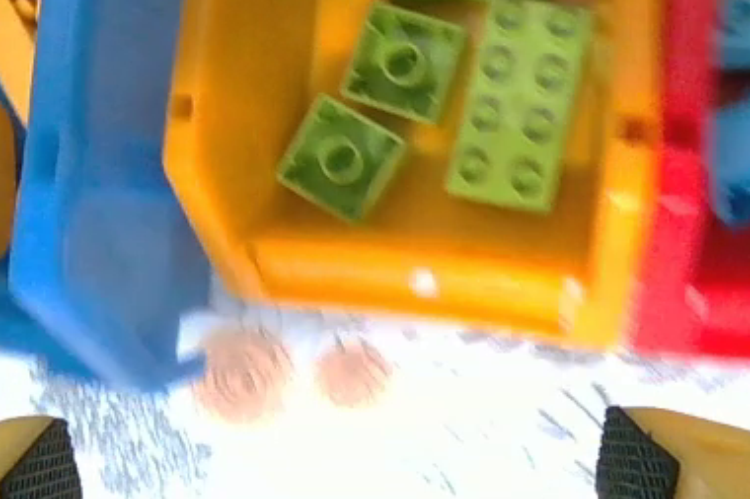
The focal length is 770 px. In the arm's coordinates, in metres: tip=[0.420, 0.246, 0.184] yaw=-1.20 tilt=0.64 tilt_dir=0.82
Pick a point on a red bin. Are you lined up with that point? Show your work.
Red bin: at (677, 77)
Where the gripper would land if lowered straight down: (479, 334)
Offset right in the picture ~ 0.051 m
Offset up in the picture ~ 0.060 m
Picture right, in the arm's axes = (cos(yaw), sin(yaw)) = (cos(-1.20), sin(-1.20)) = (0.362, -0.932)
Picture up, in the arm's axes = (-sin(yaw), cos(yaw)) = (0.932, 0.362)
Move = offset right * picture right + offset up * picture up = 0.051 * (0.362, -0.932) + 0.060 * (0.932, 0.362) = (0.074, -0.026) m
New position = tip + move = (0.420, 0.246) + (0.074, -0.026) = (0.494, 0.220) m
Length of the move = sqrt(0.074**2 + (-0.026)**2) = 0.078 m
Lined up (within 0.02 m)? 0.078 >= 0.02, so no
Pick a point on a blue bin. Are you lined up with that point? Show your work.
Blue bin: at (115, 77)
Where the gripper would land if lowered straight down: (479, 334)
Offset right in the picture ~ -0.078 m
Offset up in the picture ~ 0.068 m
Picture right, in the arm's axes = (cos(yaw), sin(yaw)) = (cos(-1.20), sin(-1.20)) = (0.362, -0.932)
Picture up, in the arm's axes = (-sin(yaw), cos(yaw)) = (0.932, 0.362)
Move = offset right * picture right + offset up * picture up = -0.078 * (0.362, -0.932) + 0.068 * (0.932, 0.362) = (0.035, 0.097) m
New position = tip + move = (0.420, 0.246) + (0.035, 0.097) = (0.455, 0.343) m
Length of the move = sqrt(0.035**2 + 0.097**2) = 0.103 m
Lined up (within 0.02 m)? 0.103 >= 0.02, so no
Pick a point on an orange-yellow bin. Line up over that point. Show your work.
Orange-yellow bin: at (421, 275)
Where the gripper would land if lowered straight down: (479, 334)
Offset right in the picture ~ -0.015 m
Offset up in the picture ~ 0.017 m
Picture right, in the arm's axes = (cos(yaw), sin(yaw)) = (cos(-1.20), sin(-1.20)) = (0.362, -0.932)
Picture up, in the arm's axes = (-sin(yaw), cos(yaw)) = (0.932, 0.362)
Move = offset right * picture right + offset up * picture up = -0.015 * (0.362, -0.932) + 0.017 * (0.932, 0.362) = (0.010, 0.020) m
New position = tip + move = (0.420, 0.246) + (0.010, 0.020) = (0.430, 0.266) m
Length of the move = sqrt(0.010**2 + 0.020**2) = 0.022 m
Lined up before the move (within 0.02 m)? 0.022 >= 0.02, so no
